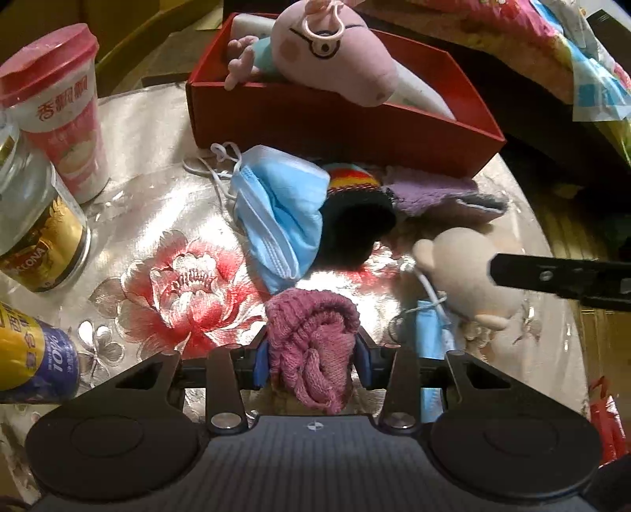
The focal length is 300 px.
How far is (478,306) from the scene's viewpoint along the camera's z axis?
6.57 inches

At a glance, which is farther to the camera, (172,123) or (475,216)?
(172,123)

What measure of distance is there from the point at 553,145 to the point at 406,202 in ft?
2.193

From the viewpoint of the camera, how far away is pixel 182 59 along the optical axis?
0.935 feet

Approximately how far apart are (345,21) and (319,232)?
14.0 centimetres

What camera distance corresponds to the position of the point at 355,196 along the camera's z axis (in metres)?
0.177

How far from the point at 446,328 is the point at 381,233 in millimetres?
79

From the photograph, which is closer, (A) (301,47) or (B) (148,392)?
(B) (148,392)

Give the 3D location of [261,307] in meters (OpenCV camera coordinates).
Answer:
(-0.035, 0.027, 0.189)

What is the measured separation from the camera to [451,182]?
10.34 inches

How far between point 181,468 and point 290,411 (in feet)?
0.435

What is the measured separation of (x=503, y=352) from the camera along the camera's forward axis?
21.5cm

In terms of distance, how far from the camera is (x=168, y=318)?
0.563 feet

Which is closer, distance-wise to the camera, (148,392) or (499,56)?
(148,392)

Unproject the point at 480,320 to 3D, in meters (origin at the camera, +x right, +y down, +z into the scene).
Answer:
(0.107, 0.035, 0.167)

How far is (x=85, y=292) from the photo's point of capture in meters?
0.161

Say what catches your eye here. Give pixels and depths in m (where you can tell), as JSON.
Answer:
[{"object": "pink-lidded cup", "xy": [62, 106]}, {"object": "rolled pink knit sock", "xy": [314, 347], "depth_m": 0.118}, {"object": "yellow can", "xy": [27, 354]}, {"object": "purple cloth", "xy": [434, 192]}, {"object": "glass jar", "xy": [36, 220]}, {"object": "blue face mask", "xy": [280, 213], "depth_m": 0.184}]

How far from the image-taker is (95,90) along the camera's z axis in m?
0.128
